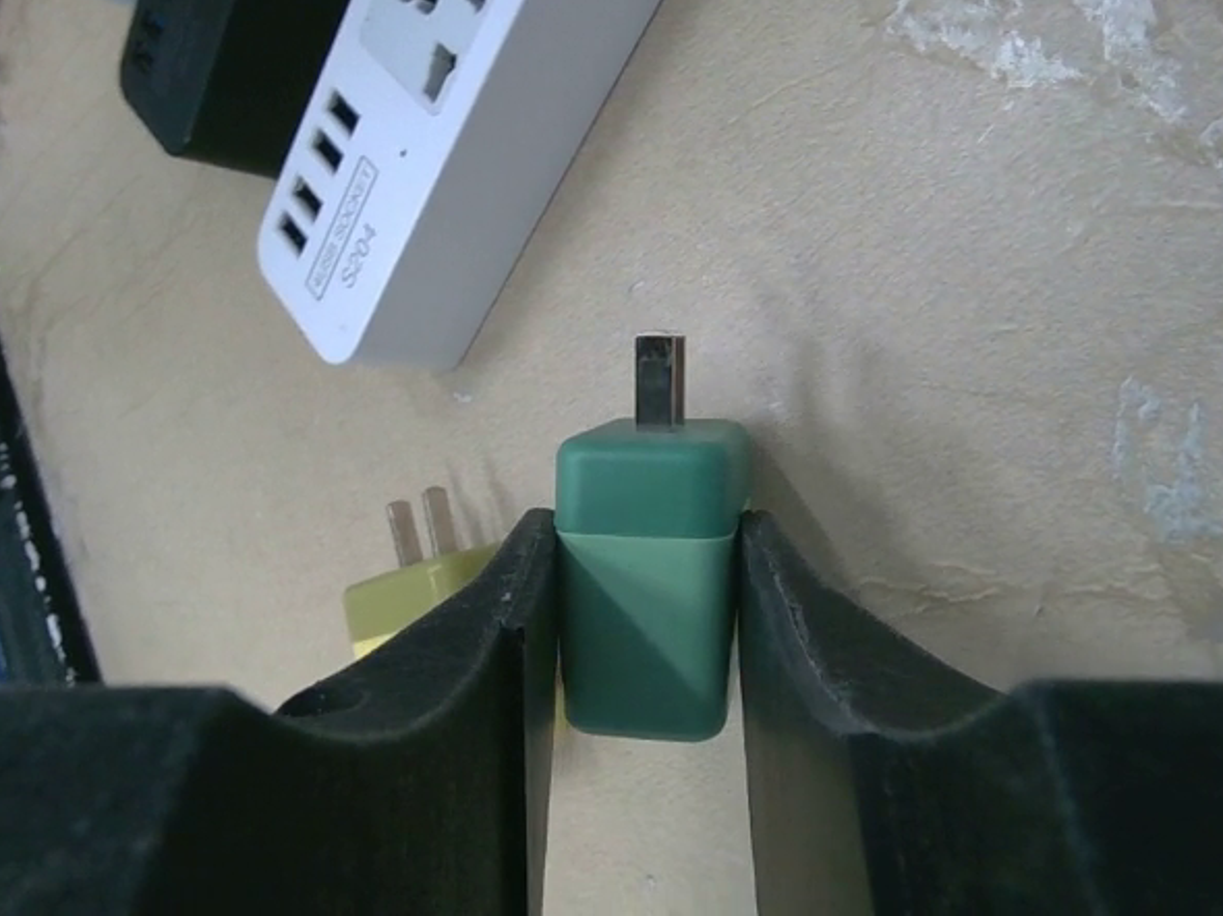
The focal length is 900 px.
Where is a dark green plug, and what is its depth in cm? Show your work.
Position in the image: (647, 616)
Endpoints: (643, 737), (658, 336)
Span in pixels = √((658 − 643)² + (737 − 336)²) = 401 px
True span ≈ 6.2 cm
Depth = focal length × true span ÷ span in pixels = 900 × 6.2 ÷ 401 = 13.9 cm
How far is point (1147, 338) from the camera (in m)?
0.131
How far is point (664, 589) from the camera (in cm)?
13.1
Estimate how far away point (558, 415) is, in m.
0.201
